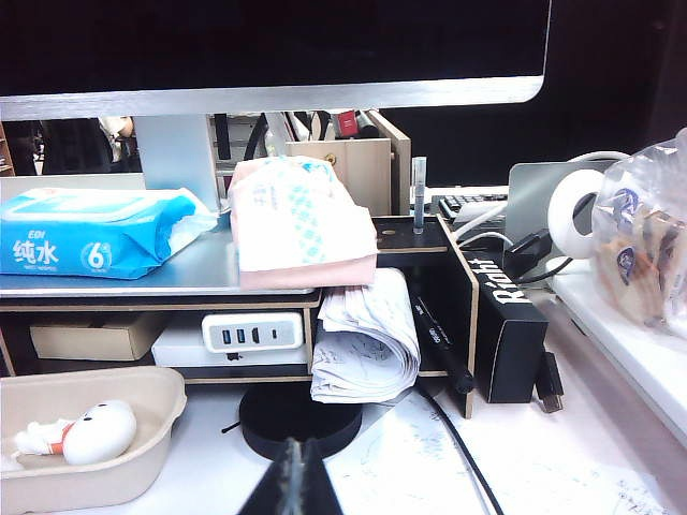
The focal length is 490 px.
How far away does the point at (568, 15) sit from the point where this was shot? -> 680 millimeters
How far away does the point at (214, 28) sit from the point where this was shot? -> 371 millimeters
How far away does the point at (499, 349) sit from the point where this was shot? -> 410 millimeters
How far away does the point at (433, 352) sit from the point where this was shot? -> 414 millimeters
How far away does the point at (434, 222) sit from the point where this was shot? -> 543 millimeters
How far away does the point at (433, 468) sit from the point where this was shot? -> 357 millimeters
